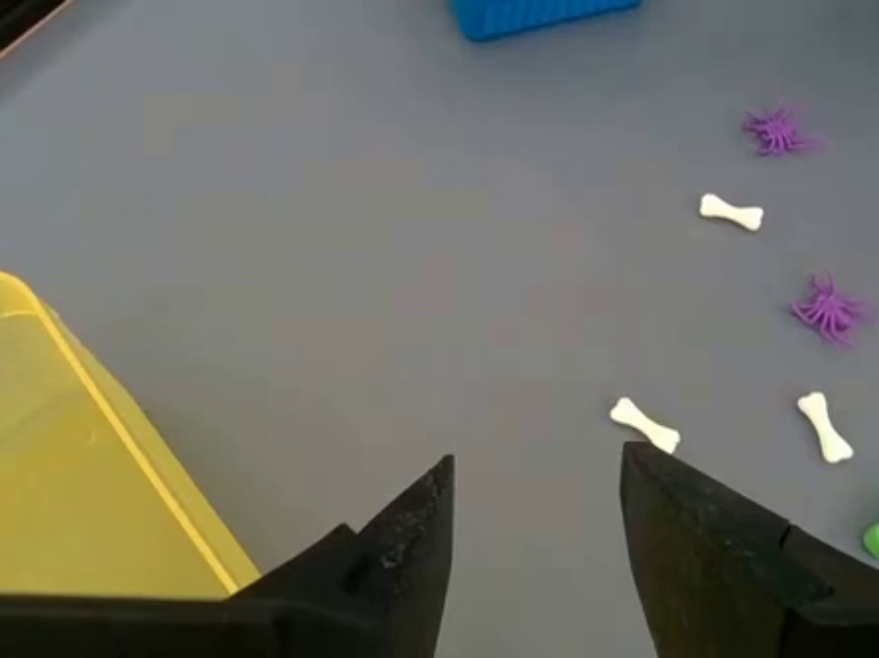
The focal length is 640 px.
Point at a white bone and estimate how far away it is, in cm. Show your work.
Position in the image: (836, 450)
Edge pixels: (808, 394), (840, 459)
Apparent size = sqrt((840 - 808)^2 + (459 - 394)^2) = 72 px
Physical size: about 2.5 cm
Distance from the camera = focal length * physical size / apparent size = 640 * 2.5 / 72 = 22.2 cm
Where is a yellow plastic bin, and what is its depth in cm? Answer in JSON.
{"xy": [12, 489], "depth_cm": 21.5}
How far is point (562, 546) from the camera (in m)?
0.212
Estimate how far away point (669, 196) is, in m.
0.264
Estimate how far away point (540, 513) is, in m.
0.216
